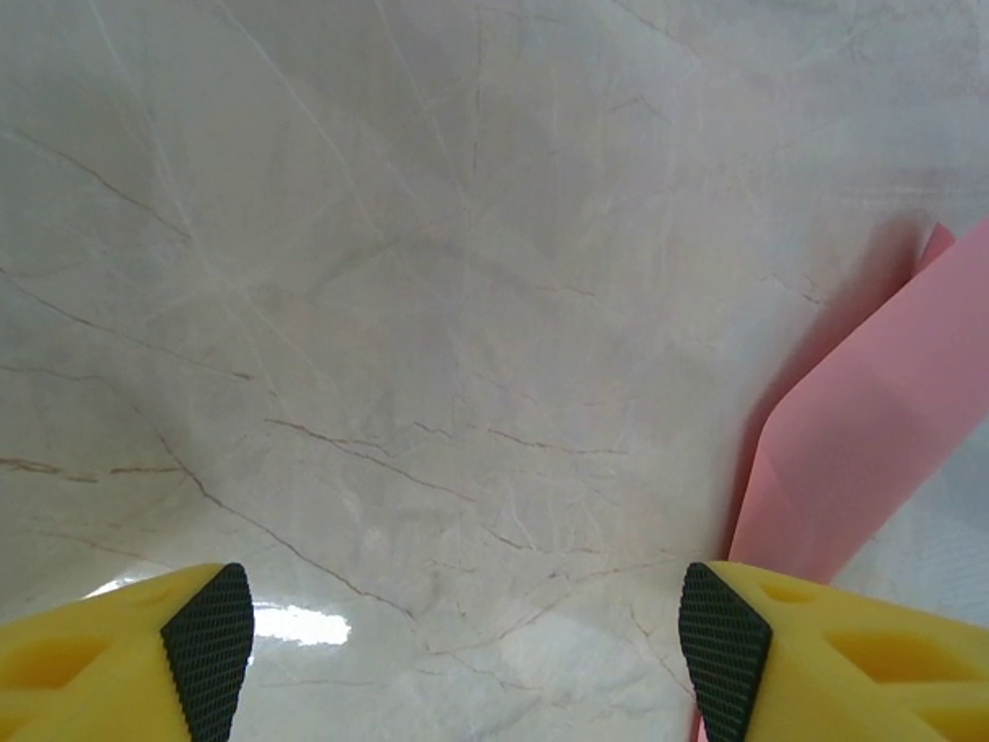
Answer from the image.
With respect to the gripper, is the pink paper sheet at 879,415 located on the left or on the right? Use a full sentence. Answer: With the gripper as reference, the pink paper sheet at 879,415 sits to the right.
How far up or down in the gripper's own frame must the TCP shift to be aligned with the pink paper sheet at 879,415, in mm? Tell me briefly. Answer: It's 27 mm down.
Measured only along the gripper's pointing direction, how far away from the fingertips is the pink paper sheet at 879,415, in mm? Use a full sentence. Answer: Counting only the direction the gripper points, the pink paper sheet at 879,415 is ahead of the jaw tips by 93 mm.
